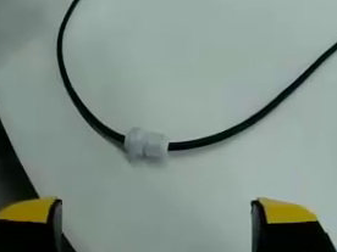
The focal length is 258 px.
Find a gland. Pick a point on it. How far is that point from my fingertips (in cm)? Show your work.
Where the fingertips would meet: pixel (167, 207), depth ~ 12.5 cm
Gland: pixel (144, 147), depth ~ 19.5 cm
Forward = object depth - fingertip depth = 19.5 - 12.5 = 7.0 cm
Right of the fingertips ~ -1.6 cm
Down from the fingertips ~ -1.7 cm
Distance = sqrt(forward**2 + right**2 + down**2) = sqrt(7.0**2 + (-1.6)**2 + (-1.7)**2) = 7.4 cm
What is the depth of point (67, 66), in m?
0.267
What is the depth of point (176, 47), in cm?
26.0
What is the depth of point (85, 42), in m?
0.286
